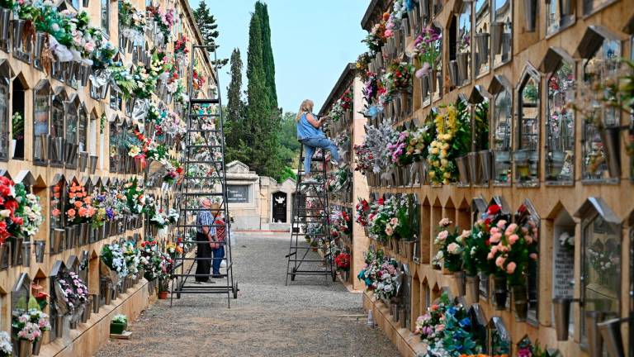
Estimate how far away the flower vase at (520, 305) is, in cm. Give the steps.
Endpoints: (518, 285), (522, 320)
True size ~ 22.9 cm
Apparent size = sqrt((522 - 518)**2 + (320 - 285)**2) = 35 px
Focal length ~ 960 px
Depth = focal length * true size / apparent size = 960 * 22.9 / 35 = 628.1 cm
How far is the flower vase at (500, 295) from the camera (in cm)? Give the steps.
Endpoints: (501, 277), (500, 309)
True size ~ 21.5 cm
Apparent size = sqrt((501 - 500)**2 + (309 - 277)**2) = 32 px
Depth = focal length * true size / apparent size = 960 * 21.5 / 32 = 645.0 cm
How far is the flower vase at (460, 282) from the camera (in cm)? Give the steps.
Endpoints: (459, 271), (461, 296)
True size ~ 19.5 cm
Apparent size = sqrt((461 - 459)**2 + (296 - 271)**2) = 25 px
Depth = focal length * true size / apparent size = 960 * 19.5 / 25 = 748.8 cm
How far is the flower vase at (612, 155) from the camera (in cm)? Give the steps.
Endpoints: (611, 126), (611, 177)
True size ~ 24.3 cm
Apparent size = 177 - 126 = 51 px
Depth = focal length * true size / apparent size = 960 * 24.3 / 51 = 457.4 cm
